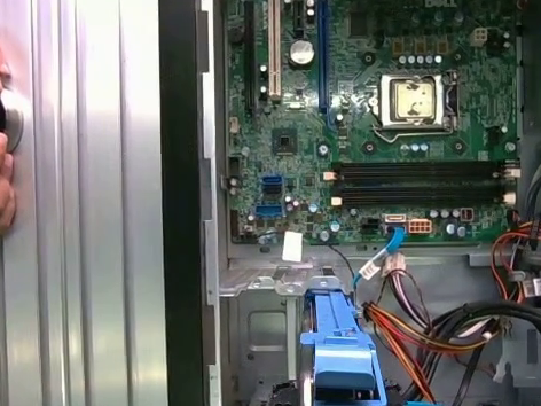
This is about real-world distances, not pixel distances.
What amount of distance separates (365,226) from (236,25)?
0.203 metres

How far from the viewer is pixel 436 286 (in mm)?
385

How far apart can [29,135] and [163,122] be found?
256mm

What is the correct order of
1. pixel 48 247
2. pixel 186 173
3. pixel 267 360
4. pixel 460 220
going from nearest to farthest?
pixel 186 173, pixel 460 220, pixel 267 360, pixel 48 247

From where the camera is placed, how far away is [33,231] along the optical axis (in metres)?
0.431

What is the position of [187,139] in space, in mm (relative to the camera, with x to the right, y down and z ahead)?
(-42, -32, 238)

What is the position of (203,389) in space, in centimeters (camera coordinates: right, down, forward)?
(-3.5, 9.7, 23.3)

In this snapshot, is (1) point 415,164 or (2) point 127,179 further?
(2) point 127,179

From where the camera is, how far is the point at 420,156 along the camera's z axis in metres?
0.381

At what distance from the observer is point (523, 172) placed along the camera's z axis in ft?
1.244

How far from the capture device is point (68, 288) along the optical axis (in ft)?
1.397

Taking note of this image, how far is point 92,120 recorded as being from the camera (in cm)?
42.9

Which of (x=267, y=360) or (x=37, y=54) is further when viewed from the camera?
(x=37, y=54)

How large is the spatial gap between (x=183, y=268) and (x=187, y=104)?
0.275ft

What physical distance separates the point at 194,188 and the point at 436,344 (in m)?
0.206

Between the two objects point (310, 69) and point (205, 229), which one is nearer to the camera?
point (205, 229)

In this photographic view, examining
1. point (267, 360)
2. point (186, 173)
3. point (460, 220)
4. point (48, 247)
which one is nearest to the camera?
point (186, 173)

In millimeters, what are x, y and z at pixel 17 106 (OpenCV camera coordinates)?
(-228, -87, 434)

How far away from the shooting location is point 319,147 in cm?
38.9

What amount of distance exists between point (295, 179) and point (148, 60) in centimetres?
17.3

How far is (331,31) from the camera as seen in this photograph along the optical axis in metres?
0.394

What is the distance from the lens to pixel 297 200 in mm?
389

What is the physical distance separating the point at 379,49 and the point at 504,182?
15.4cm
